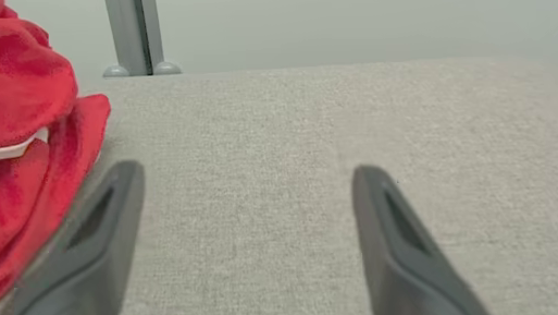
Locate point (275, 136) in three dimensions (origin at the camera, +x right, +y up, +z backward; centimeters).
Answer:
(-0.2, 1.3, -33.4)

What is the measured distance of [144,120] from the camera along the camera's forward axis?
14.16 inches

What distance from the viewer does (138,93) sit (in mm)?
407

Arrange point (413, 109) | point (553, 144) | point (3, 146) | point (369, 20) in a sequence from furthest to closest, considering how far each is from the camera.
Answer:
point (369, 20), point (413, 109), point (553, 144), point (3, 146)

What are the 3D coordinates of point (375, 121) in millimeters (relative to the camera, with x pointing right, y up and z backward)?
(63, 24, -352)

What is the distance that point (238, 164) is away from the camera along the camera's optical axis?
310mm

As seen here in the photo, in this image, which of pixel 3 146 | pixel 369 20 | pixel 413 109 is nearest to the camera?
pixel 3 146

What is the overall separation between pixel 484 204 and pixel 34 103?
0.764 ft

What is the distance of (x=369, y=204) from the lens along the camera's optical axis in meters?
0.097

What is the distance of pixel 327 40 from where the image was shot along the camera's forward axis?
713 mm

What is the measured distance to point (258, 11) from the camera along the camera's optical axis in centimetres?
68.7

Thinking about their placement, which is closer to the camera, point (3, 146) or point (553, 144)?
point (3, 146)

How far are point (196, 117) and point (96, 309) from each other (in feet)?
0.941

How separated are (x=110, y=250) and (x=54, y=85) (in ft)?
0.692

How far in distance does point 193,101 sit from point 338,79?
117 millimetres

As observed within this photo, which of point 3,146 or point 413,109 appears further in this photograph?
point 413,109

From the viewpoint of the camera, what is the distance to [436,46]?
0.721 meters

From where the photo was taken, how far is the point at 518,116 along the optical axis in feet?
1.184

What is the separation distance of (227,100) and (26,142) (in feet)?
0.539

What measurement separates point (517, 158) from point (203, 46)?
0.488m

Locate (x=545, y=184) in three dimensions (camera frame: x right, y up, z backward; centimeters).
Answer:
(14.5, -1.5, -29.6)

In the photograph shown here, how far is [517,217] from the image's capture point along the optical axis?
274 millimetres
